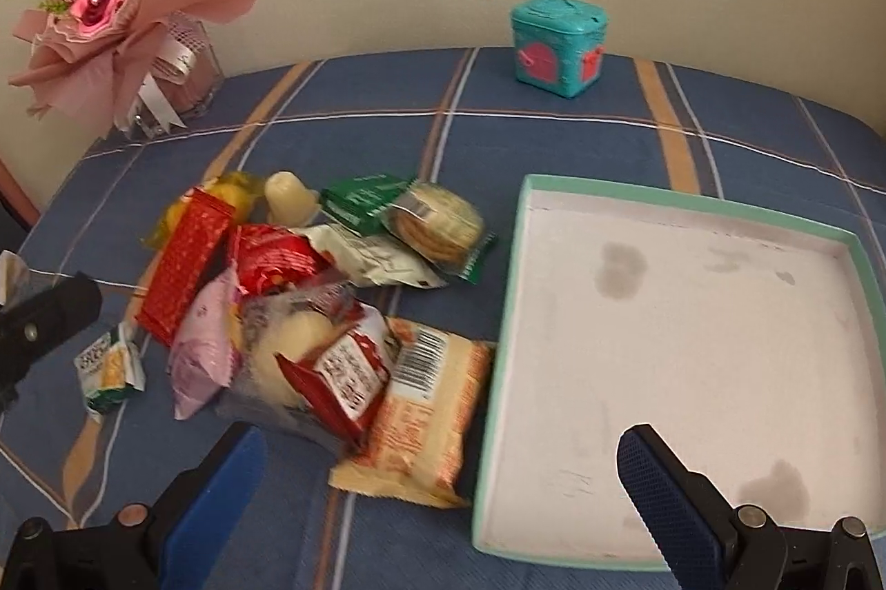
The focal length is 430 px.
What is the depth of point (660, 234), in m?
0.269
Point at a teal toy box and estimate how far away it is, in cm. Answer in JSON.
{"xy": [559, 34], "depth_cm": 31.4}
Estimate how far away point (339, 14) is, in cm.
46.3
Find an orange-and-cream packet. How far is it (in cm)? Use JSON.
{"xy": [409, 460], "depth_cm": 17.9}
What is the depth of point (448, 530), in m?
0.193
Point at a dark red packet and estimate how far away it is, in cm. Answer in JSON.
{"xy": [206, 218], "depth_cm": 28.4}
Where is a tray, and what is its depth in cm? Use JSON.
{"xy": [731, 327], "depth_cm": 22.6}
